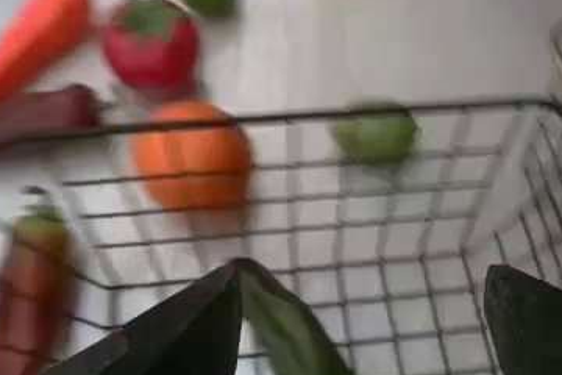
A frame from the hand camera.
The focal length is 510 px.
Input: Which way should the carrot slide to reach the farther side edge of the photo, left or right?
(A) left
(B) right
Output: B
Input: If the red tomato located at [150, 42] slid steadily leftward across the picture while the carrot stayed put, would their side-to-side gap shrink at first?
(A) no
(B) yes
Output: B
